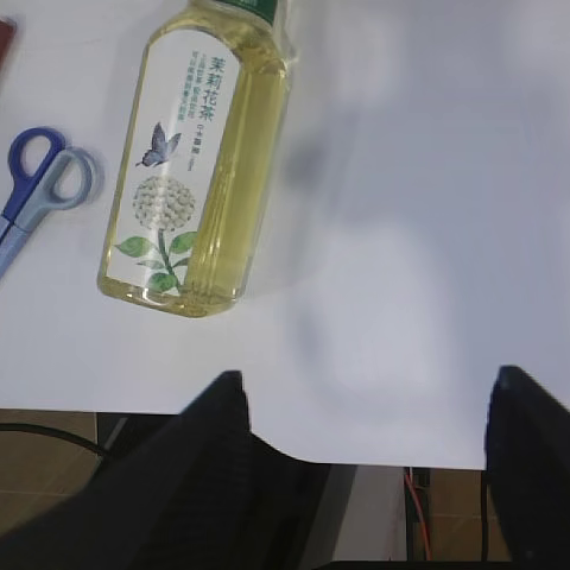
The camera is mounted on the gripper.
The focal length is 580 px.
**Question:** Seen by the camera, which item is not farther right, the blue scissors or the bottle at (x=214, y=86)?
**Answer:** the blue scissors

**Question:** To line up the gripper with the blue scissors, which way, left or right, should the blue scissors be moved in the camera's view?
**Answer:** right

